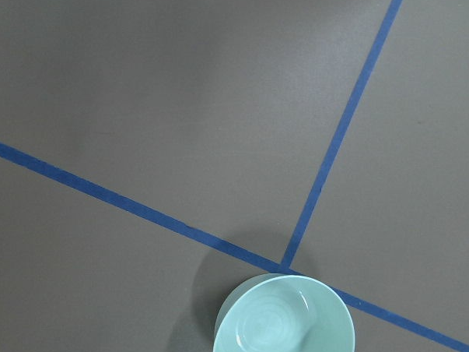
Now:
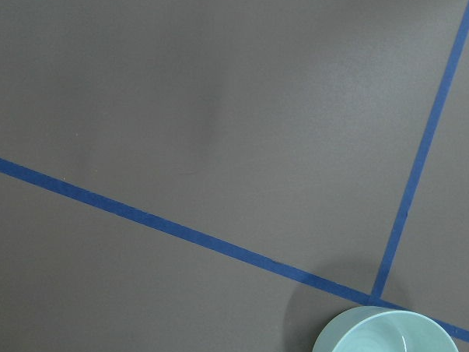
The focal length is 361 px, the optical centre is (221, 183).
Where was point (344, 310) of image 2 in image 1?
[252, 276]
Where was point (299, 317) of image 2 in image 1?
[209, 281]
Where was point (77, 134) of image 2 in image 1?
out of view
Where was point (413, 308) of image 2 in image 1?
[320, 279]
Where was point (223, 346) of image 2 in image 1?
[131, 306]
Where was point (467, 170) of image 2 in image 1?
[381, 152]
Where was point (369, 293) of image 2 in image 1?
[278, 262]
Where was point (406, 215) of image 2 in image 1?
[320, 190]
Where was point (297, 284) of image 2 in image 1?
[209, 249]
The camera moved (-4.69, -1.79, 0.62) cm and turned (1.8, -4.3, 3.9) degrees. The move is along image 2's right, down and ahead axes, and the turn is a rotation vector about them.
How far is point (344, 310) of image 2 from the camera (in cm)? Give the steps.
Same point in image 1: (252, 276)
Lens distortion: small
Without the rotation = (252, 276) rotated by (-1.8, 4.3, -3.9) degrees = (287, 286)
Parallax in x = 287 - 344 = -57 px
Pixels from centre = 287 - 221 = 66 px
Depth = (focal length * move right - pixels from centre * move ahead) / parallax = (361 * (-4.69) - 66 * 0.62) / (-57) = (-1693.09 - 40.92) / (-57) = -1734.01 / (-57) = 30.4 cm
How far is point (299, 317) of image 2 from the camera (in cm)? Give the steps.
Same point in image 1: (209, 281)
Lens distortion: small
Without the rotation = (209, 281) rotated by (-1.8, 4.3, -3.9) degrees = (243, 293)
Parallax in x = 243 - 299 = -56 px
Pixels from centre = 243 - 221 = 22 px
Depth = (focal length * move right - pixels from centre * move ahead) / parallax = (361 * (-4.69) - 22 * 0.62) / (-56) = (-1693.09 - 13.64) / (-56) = -1706.73 / (-56) = 30.5 cm
